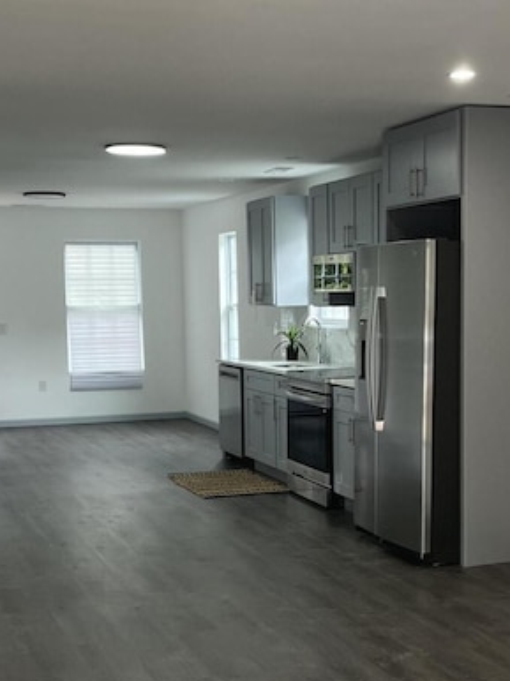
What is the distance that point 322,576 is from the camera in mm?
5706

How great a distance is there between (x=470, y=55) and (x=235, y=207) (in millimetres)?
6359

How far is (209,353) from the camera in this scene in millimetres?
11764

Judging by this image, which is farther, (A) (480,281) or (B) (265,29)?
(A) (480,281)

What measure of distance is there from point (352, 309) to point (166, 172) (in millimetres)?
1843

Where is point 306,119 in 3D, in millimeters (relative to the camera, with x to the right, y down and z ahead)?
(292, -1250, 6082)

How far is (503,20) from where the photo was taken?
12.8ft

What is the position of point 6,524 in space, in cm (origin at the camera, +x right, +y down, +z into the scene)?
(-168, 125, 707)

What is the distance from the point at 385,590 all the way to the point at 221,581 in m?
0.89

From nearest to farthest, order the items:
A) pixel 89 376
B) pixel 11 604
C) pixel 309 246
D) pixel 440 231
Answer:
pixel 11 604 < pixel 440 231 < pixel 309 246 < pixel 89 376

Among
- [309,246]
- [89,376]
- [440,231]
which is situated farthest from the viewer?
[89,376]

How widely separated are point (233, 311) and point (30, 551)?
5.21 m

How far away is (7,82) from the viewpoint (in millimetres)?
4918

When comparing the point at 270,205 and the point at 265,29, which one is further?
the point at 270,205

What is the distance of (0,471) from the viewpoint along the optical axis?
29.8ft

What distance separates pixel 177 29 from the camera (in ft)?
13.1

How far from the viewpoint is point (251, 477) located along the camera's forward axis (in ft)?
28.7

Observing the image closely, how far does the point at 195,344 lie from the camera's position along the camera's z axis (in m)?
12.2

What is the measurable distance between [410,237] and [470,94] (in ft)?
4.66

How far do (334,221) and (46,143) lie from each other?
219cm

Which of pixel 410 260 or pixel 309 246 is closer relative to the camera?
pixel 410 260

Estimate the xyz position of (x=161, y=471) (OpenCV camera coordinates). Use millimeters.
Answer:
(-806, 1139, 9054)

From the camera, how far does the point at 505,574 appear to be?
5.66 metres
